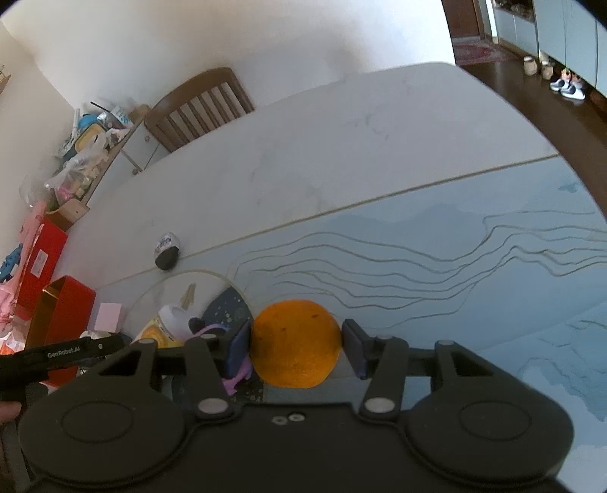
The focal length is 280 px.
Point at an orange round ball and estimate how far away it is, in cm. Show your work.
Position in the image: (296, 338)
Edge pixels: (250, 344), (341, 344)
Size in pixels = 341 - 250 = 91 px
Real size ≈ 4.1 cm
Depth = focal length × real size / size in pixels = 280 × 4.1 / 91 = 12.6 cm
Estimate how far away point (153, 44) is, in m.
0.75
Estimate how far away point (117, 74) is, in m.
0.82
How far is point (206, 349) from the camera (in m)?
0.09
